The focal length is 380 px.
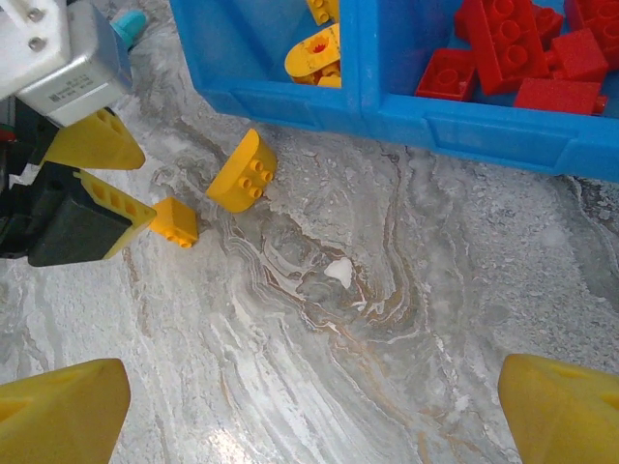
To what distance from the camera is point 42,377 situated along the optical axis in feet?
0.263

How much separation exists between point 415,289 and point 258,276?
0.113 meters

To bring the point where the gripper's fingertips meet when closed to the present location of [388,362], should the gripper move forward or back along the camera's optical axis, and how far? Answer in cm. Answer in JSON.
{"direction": "forward", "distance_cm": 12.9}

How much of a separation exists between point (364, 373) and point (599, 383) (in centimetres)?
16.3

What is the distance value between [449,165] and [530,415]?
19.8 centimetres

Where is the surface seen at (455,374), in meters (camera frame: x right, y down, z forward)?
(0.079, 0.078, 0.207)

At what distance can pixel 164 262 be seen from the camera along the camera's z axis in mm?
322

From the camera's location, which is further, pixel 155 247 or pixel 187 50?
pixel 155 247

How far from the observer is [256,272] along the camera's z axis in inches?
11.10

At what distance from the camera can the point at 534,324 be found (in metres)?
0.201

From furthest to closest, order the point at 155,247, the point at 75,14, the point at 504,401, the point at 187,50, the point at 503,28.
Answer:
the point at 155,247 > the point at 187,50 > the point at 503,28 > the point at 75,14 > the point at 504,401

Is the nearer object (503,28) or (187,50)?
(503,28)

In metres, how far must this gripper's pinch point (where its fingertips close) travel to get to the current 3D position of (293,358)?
0.160

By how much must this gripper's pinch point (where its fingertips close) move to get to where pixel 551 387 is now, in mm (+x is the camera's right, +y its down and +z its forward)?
(47, -4, -18)

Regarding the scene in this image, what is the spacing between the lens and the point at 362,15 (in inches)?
7.76

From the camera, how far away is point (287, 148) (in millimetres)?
317

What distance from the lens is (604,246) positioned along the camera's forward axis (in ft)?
0.661

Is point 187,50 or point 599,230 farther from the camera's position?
point 187,50

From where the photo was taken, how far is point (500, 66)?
0.737ft

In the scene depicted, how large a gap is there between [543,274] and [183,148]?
319mm

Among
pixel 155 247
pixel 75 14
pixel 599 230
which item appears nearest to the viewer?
pixel 75 14

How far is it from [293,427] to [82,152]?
0.222 m

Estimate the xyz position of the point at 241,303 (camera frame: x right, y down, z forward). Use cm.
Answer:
(-5.1, 5.2, 27.7)

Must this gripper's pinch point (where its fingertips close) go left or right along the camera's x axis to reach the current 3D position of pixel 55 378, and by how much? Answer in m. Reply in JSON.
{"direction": "left", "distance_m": 0.056}

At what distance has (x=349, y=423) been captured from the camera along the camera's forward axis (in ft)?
0.714

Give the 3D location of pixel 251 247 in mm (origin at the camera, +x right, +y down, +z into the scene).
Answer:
(-45, 12, 292)

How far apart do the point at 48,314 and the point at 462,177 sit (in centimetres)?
38.1
